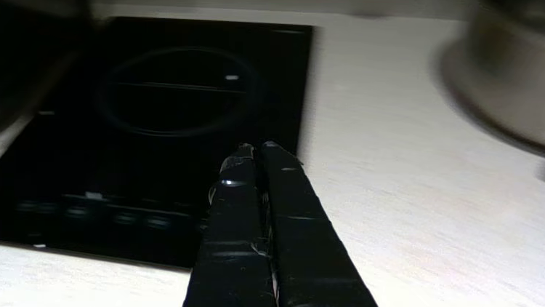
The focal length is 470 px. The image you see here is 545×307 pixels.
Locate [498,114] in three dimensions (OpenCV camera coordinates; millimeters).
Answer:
(210, -35, 463)

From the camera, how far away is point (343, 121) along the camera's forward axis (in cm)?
49.3

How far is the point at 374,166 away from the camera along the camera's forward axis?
0.440 meters

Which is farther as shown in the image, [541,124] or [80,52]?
[80,52]

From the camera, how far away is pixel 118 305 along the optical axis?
32.5 centimetres

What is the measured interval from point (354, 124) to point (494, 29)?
0.479ft

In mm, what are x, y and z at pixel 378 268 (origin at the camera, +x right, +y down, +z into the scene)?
(78, 87, 354)

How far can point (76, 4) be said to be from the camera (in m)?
0.565

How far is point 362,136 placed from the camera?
474 millimetres

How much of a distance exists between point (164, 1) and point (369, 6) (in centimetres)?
29.6

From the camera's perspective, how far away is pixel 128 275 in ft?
1.132

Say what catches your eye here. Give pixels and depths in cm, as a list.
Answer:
- cooktop [165, 129]: 47.3 cm

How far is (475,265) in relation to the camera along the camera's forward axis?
0.360 metres

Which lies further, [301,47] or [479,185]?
[301,47]

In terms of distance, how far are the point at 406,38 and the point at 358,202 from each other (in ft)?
1.016

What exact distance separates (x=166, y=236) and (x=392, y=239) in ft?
0.591

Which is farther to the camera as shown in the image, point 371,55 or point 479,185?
point 371,55

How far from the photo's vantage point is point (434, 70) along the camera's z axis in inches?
22.43
